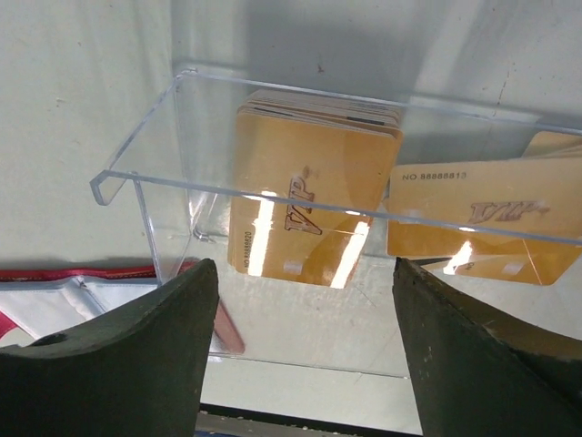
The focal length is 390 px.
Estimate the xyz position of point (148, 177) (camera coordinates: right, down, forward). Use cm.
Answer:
(-6.4, -1.9, 17.9)

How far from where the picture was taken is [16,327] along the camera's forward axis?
30.0 centimetres

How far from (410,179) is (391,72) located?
0.145 ft

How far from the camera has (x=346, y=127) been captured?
0.129m

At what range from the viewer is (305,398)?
0.348 metres

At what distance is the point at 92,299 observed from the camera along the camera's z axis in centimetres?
24.9

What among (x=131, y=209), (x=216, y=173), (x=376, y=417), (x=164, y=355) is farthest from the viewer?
(x=376, y=417)

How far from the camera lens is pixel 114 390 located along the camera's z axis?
7.0cm

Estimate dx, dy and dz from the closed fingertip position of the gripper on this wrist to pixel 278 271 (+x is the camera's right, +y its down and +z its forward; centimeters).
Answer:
(-1.1, 0.7, 3.4)

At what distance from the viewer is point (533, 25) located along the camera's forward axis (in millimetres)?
121

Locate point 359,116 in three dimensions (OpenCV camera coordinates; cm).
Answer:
(2.4, -3.5, 13.4)

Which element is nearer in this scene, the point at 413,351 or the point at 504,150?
the point at 413,351

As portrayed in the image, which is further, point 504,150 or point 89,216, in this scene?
point 89,216

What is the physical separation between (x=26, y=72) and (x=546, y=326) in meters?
0.301

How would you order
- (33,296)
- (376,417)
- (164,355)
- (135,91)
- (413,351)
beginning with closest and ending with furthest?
(164,355), (413,351), (135,91), (33,296), (376,417)

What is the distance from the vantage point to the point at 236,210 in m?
0.164

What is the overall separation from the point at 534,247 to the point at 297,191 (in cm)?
11.9

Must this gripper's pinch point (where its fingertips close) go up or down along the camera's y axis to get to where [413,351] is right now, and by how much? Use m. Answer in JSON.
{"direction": "down", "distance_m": 0.024}

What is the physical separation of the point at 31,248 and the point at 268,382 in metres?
0.207

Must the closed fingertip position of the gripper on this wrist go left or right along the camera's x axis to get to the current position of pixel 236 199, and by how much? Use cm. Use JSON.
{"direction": "left", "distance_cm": 2.7}

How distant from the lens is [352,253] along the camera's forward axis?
171mm

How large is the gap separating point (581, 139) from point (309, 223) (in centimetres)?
10.9

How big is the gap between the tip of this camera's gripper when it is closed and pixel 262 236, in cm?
2.9

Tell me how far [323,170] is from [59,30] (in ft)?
0.341

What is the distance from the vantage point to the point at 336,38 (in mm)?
130

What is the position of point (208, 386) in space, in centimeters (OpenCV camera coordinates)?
(-7.3, 15.0, 35.0)
